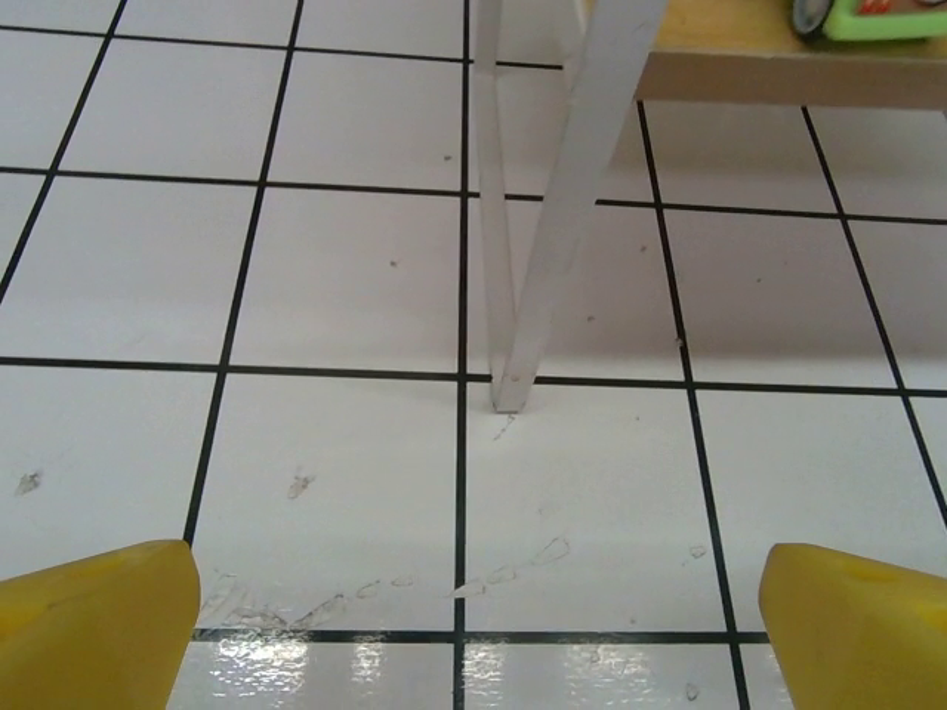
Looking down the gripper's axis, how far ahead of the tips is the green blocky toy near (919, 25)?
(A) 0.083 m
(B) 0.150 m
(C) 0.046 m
C
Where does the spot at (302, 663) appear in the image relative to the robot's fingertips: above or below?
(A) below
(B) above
A
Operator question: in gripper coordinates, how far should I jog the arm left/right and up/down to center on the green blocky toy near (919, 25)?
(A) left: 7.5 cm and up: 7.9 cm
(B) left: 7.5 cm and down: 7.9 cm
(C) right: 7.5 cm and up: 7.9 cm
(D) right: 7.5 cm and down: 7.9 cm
C
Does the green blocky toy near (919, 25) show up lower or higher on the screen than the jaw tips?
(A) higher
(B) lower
A
